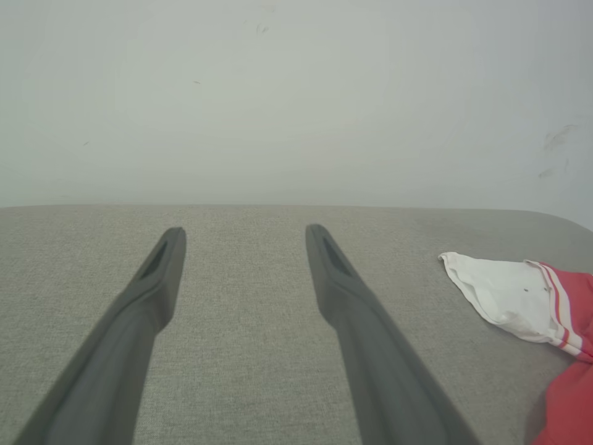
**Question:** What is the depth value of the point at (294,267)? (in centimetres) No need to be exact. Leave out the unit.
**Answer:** 34

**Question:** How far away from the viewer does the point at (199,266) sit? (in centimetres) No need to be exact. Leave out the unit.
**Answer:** 32

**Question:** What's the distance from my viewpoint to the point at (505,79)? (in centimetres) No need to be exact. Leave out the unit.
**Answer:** 64

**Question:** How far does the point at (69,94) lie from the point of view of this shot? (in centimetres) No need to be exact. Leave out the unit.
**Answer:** 46

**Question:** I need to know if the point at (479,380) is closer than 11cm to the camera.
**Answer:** nope

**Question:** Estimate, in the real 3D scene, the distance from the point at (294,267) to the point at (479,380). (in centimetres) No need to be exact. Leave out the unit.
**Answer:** 19

